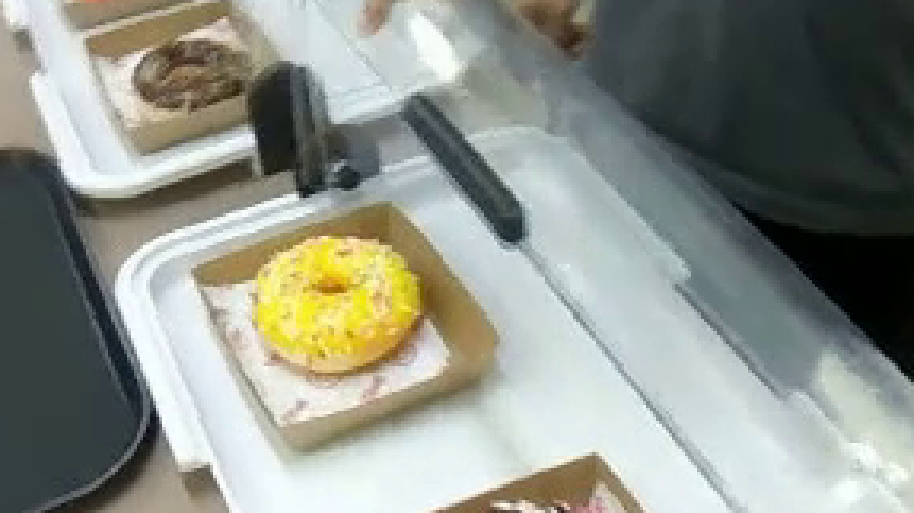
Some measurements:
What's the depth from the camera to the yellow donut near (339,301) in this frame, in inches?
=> 24.1 inches.
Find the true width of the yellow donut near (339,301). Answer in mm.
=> I'd put it at 87 millimeters.
